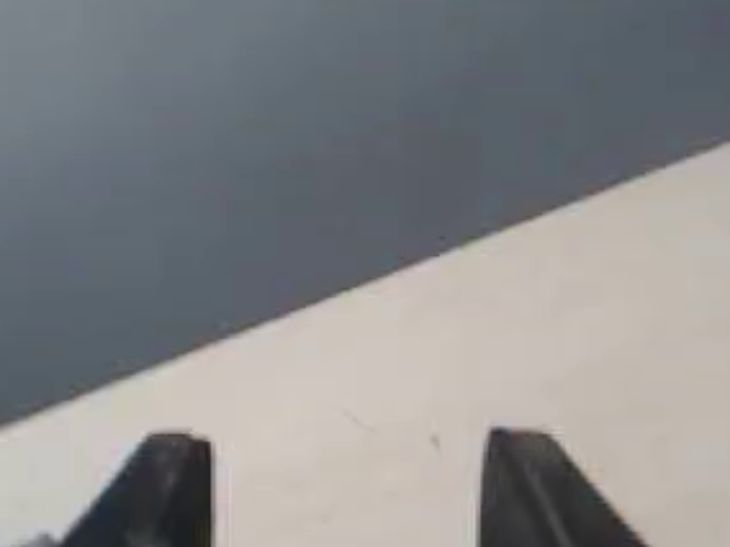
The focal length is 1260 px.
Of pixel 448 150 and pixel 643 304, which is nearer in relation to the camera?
pixel 643 304

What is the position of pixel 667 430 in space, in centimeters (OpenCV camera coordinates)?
(11.7, 6.0, 50.0)

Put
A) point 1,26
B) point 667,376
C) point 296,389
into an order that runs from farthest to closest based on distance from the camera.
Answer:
1. point 1,26
2. point 296,389
3. point 667,376

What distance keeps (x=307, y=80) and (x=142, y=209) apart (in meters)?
0.166

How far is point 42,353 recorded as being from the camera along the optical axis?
3.425ft

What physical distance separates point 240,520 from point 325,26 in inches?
17.92

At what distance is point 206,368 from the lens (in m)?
0.717

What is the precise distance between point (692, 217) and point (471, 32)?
334mm

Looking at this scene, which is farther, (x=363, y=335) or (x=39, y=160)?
(x=39, y=160)

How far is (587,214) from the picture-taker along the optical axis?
687 mm

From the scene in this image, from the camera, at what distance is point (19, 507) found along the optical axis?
668 mm

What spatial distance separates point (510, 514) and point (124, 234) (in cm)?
91.1

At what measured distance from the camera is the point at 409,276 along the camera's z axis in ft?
2.338

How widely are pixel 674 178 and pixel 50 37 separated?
1.577 ft

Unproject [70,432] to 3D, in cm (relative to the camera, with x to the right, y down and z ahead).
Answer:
(-16.5, 8.9, 71.7)

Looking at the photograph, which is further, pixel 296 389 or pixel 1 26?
pixel 1 26

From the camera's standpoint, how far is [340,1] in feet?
2.990

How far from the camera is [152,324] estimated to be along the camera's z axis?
1.030m

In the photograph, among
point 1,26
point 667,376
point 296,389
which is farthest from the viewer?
point 1,26

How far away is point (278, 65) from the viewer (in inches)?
36.67

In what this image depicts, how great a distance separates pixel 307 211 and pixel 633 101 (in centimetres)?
26.2

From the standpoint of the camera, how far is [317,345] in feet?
2.249

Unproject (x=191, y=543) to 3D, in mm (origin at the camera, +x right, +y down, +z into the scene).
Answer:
(-14, 22, 104)
